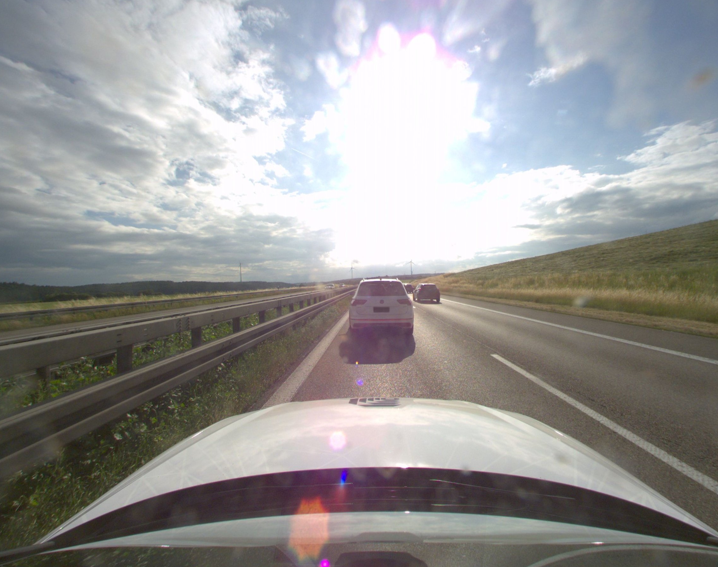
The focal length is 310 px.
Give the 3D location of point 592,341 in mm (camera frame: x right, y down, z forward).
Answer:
(5784, 1425, 7430)

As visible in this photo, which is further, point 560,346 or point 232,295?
point 232,295

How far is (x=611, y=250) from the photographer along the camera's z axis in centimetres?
6789

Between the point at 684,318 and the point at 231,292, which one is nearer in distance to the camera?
the point at 684,318

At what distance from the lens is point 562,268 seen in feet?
186

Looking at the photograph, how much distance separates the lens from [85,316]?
693 inches

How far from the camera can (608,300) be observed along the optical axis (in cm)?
1631

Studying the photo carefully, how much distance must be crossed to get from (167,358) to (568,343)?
8071mm

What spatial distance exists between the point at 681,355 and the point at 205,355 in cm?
866

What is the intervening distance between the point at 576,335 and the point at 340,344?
254 inches

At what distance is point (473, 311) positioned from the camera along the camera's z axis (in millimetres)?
15833

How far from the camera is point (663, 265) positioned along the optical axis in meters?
35.1

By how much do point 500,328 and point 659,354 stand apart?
3892 mm

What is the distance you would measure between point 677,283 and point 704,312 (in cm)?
1594

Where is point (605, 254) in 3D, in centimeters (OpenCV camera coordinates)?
(5336, -626, 6455)

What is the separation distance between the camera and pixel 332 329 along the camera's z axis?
33.2 feet

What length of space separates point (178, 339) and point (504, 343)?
6.69m

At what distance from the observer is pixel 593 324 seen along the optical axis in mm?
10663

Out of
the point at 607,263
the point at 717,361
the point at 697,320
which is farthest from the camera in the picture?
the point at 607,263

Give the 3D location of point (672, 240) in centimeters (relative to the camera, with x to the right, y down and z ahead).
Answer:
(5997, -806, 5658)

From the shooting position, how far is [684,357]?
5721 mm

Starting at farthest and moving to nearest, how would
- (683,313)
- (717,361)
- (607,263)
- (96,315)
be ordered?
(607,263), (96,315), (683,313), (717,361)

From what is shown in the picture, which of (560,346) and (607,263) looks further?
(607,263)
